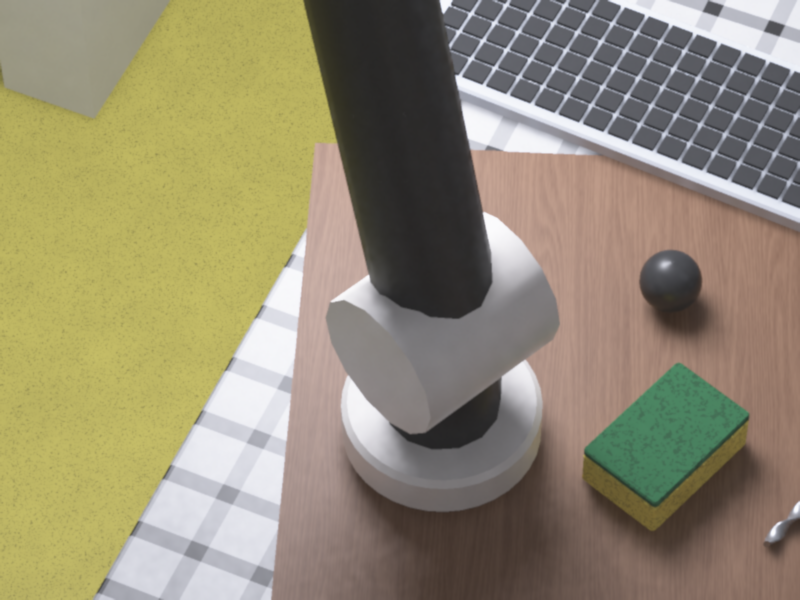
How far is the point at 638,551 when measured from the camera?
6.935ft

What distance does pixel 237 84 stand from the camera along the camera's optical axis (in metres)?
3.446

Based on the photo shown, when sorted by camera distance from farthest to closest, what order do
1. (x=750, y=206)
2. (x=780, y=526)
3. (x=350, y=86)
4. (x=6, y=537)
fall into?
(x=6, y=537), (x=750, y=206), (x=780, y=526), (x=350, y=86)

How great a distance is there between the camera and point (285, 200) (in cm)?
335.4

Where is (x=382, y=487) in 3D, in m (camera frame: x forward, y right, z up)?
(2.128, -0.011, -0.122)

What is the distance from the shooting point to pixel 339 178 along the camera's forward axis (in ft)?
7.533

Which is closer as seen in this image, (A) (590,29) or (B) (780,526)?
(B) (780,526)

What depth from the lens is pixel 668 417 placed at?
2.133 m

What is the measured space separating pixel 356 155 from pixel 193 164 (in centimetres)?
145.6

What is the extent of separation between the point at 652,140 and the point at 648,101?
0.036 m

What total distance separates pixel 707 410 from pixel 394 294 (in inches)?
9.89

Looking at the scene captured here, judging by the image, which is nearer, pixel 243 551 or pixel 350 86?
pixel 350 86

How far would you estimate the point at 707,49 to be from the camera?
2343 millimetres

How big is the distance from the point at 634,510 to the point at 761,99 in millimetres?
356

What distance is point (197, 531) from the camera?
2.125m

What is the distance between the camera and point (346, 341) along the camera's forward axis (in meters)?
2.065

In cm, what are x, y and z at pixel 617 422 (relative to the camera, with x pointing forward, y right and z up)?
(213.1, 14.2, -8.0)
